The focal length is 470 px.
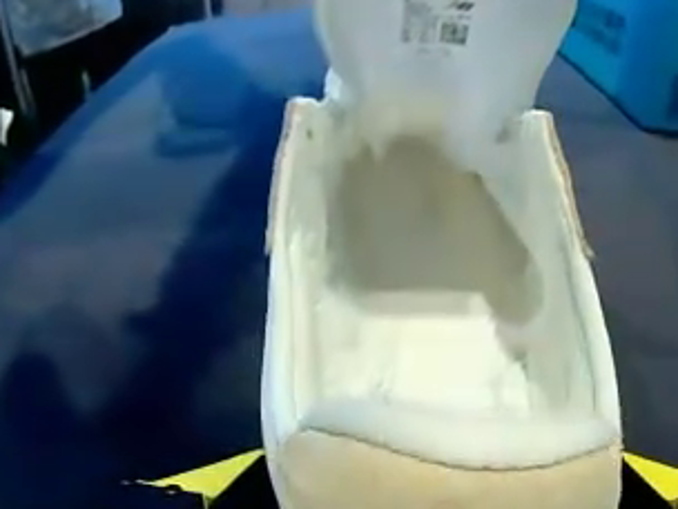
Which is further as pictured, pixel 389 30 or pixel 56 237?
pixel 56 237

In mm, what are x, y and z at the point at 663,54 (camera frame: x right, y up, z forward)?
(273, 187, 315)

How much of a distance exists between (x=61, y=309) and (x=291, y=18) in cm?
67.0

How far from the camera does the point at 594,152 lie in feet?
1.077

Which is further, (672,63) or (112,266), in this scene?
(672,63)

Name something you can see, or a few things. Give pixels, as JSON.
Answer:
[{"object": "shoe", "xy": [442, 344]}]

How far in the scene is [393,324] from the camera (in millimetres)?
187

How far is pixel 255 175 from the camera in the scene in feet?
1.106

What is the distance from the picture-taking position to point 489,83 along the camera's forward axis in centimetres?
14.2

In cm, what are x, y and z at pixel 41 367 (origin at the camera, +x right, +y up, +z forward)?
(-17.2, -5.7, 22.1)

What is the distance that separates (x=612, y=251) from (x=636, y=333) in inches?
2.53

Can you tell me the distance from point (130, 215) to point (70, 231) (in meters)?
0.055

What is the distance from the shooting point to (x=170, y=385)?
0.674 ft

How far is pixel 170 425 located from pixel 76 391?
0.209ft

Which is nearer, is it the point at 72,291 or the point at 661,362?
the point at 661,362

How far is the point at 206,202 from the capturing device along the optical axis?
31.7cm

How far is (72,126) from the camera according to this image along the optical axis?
491 millimetres

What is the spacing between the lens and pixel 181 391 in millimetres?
202
